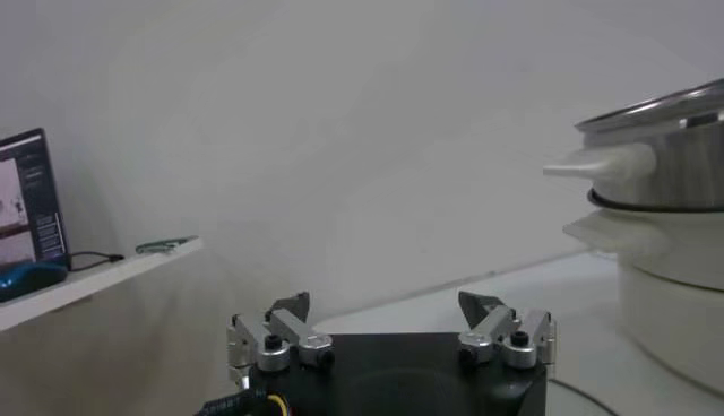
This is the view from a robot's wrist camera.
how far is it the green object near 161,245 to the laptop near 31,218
about 31.4 cm
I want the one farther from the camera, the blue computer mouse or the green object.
the green object
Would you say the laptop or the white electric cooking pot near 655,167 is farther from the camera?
the laptop
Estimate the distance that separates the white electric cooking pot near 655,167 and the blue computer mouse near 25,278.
about 58.5 cm
